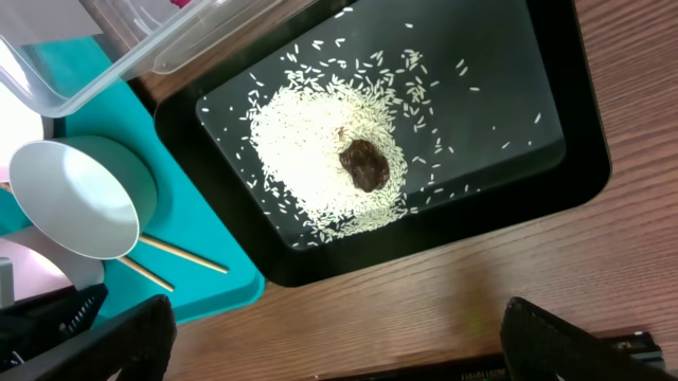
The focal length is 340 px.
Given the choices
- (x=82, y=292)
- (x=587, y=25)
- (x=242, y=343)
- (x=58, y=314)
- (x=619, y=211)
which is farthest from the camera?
(x=242, y=343)

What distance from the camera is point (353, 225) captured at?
307 mm

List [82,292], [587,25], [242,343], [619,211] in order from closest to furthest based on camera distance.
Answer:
[587,25], [619,211], [82,292], [242,343]

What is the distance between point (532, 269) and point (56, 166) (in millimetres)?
442

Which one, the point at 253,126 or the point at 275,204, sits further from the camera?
the point at 275,204

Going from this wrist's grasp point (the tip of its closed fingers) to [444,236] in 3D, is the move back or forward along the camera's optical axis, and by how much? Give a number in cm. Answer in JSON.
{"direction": "forward", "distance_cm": 16.6}

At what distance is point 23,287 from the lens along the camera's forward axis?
13.80 inches

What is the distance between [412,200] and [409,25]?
0.132 m

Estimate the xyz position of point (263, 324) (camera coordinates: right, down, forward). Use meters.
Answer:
(-0.086, 0.160, 0.406)

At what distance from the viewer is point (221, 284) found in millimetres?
381

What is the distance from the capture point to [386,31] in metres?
0.227

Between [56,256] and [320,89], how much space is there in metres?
0.324

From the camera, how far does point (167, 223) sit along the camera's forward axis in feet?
1.152

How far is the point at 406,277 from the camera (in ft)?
1.080

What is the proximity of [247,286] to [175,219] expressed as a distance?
4.06 inches

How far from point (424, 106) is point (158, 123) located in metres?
0.193

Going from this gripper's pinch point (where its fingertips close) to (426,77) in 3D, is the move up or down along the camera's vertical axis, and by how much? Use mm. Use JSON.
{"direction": "up", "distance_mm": 111}

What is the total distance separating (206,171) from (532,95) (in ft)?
0.823

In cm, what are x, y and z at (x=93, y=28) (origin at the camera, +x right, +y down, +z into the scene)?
(-17.0, -11.3, 23.8)

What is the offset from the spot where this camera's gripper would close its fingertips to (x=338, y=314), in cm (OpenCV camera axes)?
(0.3, 10.2, 27.8)

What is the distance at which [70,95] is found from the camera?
190 millimetres

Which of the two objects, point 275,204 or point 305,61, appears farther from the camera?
point 275,204

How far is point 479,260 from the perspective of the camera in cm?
30.3

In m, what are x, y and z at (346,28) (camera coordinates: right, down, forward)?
(0.007, -0.108, 0.230)

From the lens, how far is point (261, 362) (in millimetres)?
444

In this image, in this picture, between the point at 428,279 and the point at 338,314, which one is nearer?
the point at 428,279

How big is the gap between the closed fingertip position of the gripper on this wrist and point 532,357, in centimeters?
4.9
